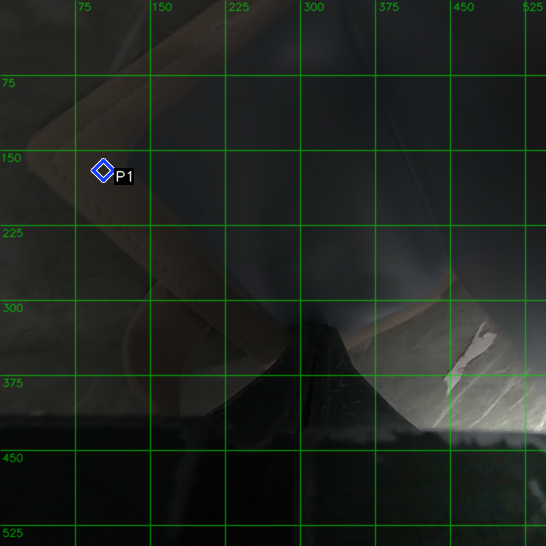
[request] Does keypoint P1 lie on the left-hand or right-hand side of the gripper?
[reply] left
